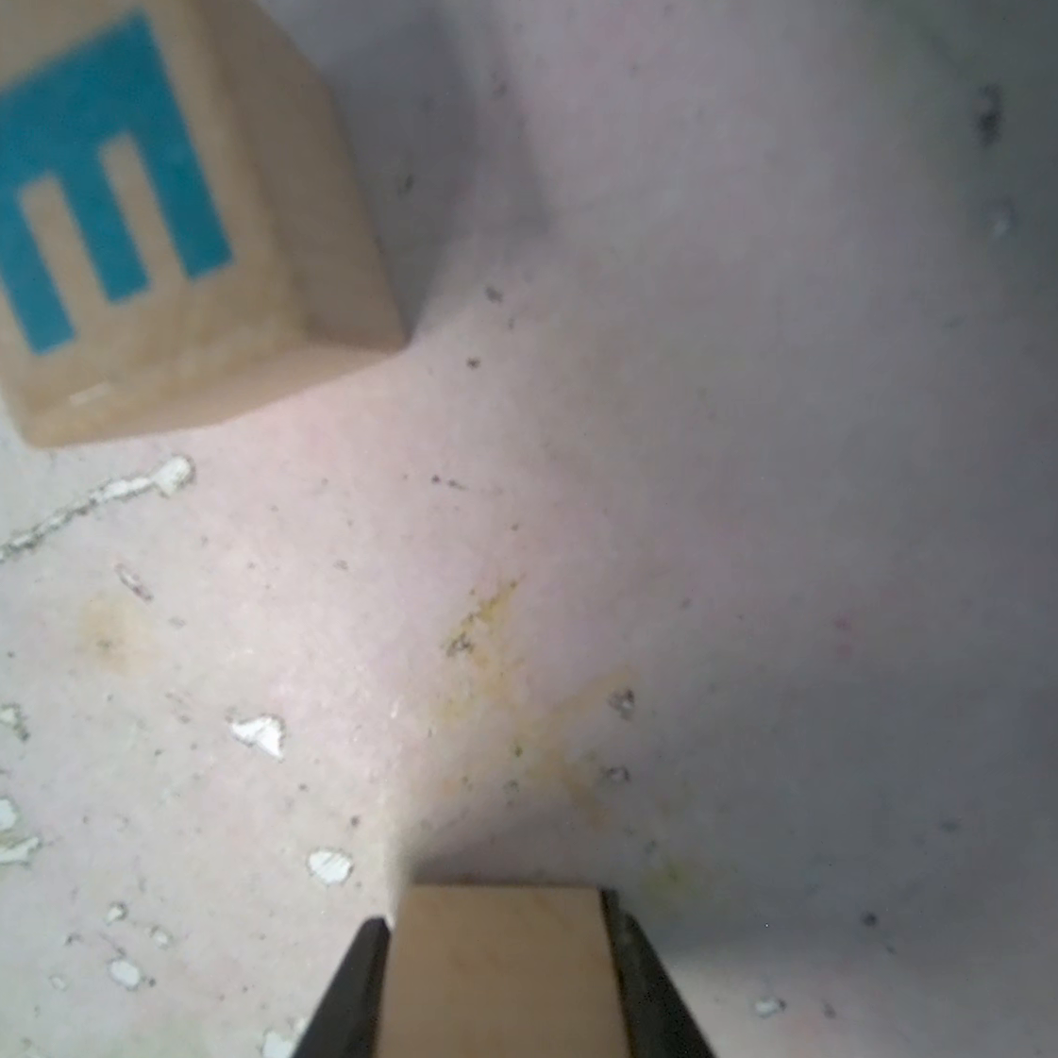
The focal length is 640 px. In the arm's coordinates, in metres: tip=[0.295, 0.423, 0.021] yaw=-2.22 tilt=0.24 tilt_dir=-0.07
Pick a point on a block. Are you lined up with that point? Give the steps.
Block: pixel (502, 1041)
Spot straight below the gripper: (512, 920)
Offset right in the image ~ 0.002 m
Offset up in the image ~ 0.008 m, after correcting for the viewing angle (in raw pixels, the point is below the landing spot)
Image right, in the arm's axes = (cos(yaw), sin(yaw)) = (cos(-2.22), sin(-2.22)) = (-0.605, -0.797)
Image up, in the arm's axes = (-sin(yaw), cos(yaw)) = (0.797, -0.605)
Move = offset right * image right + offset up * image up = 0.002 * (-0.605, -0.797) + 0.008 * (0.797, -0.605) = (0.005, -0.006) m
Target = tip + move = (0.295, 0.423) + (0.005, -0.006) = (0.300, 0.417) m
Distance to move = sqrt(0.005**2 + (-0.006)**2) = 0.008 m
Lined up (within 0.02 m)? 0.008 < 0.02, so yes
